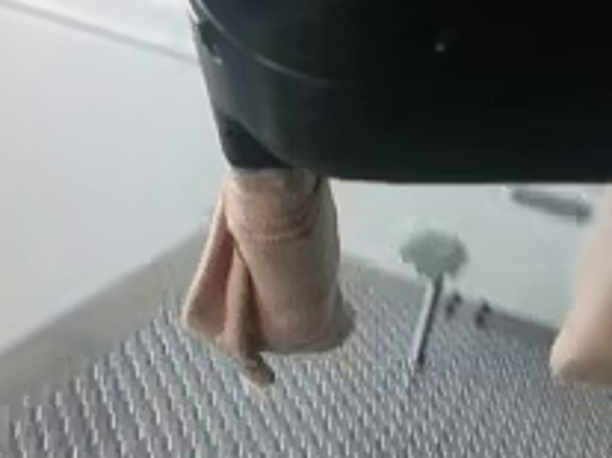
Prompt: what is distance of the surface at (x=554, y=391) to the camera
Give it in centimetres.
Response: 73.1cm

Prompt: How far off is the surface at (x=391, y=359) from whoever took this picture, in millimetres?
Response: 732mm

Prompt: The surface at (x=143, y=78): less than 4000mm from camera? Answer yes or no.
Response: Yes

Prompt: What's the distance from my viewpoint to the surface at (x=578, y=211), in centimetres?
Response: 126.2cm

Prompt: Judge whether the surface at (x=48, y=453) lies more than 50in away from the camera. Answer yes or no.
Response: No

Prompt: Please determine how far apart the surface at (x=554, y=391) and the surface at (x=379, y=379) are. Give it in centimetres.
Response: 15.4cm

